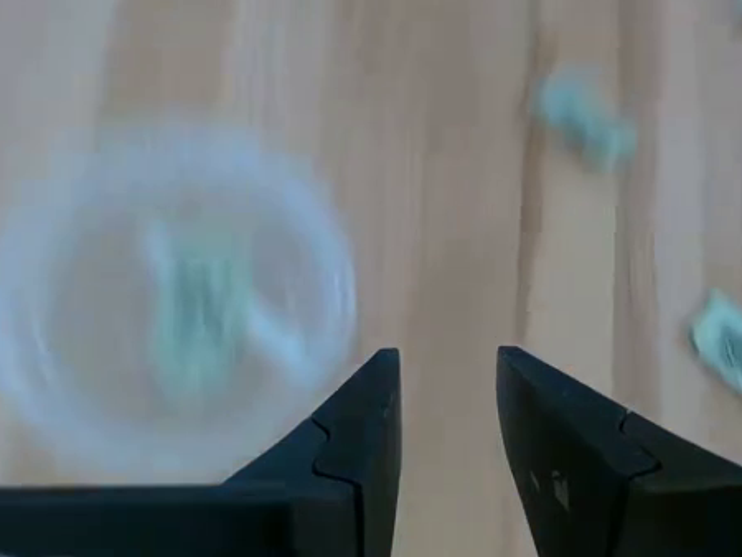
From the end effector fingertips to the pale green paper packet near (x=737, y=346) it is 20.3 cm.
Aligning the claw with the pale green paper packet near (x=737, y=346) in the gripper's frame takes 14.9 cm right and 6.2 cm down.
